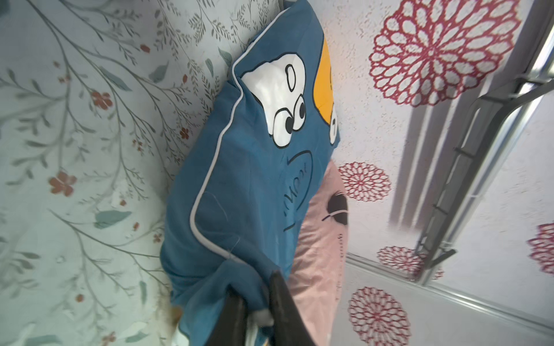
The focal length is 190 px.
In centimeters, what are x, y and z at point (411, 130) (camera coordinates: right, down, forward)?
(34.9, -9.2, 46.4)

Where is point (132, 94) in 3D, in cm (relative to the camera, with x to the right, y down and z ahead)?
(-13.1, -7.0, 18.9)

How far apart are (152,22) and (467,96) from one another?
1.765ft

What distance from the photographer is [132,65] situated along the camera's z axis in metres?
0.187

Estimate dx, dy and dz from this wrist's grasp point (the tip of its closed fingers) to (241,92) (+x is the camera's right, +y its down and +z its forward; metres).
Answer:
(-0.029, -0.134, 0.124)

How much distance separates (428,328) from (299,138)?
81.5 cm

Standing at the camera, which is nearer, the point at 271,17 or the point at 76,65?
the point at 76,65

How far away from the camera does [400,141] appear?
49.4 cm

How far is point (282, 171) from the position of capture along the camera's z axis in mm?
293

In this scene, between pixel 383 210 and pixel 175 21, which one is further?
pixel 383 210

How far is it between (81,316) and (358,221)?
794mm

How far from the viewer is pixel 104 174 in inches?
7.05

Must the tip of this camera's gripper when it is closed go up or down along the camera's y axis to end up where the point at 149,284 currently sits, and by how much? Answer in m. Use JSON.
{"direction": "down", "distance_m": 0.076}

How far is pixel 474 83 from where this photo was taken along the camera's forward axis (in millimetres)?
359

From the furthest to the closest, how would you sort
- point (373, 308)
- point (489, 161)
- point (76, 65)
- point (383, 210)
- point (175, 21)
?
point (373, 308) → point (383, 210) → point (489, 161) → point (175, 21) → point (76, 65)

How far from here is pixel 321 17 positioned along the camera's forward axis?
0.404 metres

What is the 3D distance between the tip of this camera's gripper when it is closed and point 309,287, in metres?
0.413

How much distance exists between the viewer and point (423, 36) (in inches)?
13.86

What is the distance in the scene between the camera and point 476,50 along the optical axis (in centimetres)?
33.2

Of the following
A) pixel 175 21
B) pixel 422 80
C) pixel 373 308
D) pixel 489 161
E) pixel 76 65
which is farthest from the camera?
pixel 373 308

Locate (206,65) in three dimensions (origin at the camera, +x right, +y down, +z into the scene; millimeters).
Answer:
(-79, -131, 254)

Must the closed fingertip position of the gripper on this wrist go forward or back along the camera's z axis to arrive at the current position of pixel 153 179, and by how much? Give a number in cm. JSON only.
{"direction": "forward", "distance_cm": 12.1}

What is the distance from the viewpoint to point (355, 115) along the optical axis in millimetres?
506

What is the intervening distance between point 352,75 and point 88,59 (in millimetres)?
468

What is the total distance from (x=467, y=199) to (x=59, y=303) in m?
0.617

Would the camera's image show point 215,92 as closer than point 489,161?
Yes

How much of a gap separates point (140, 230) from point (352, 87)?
0.496m
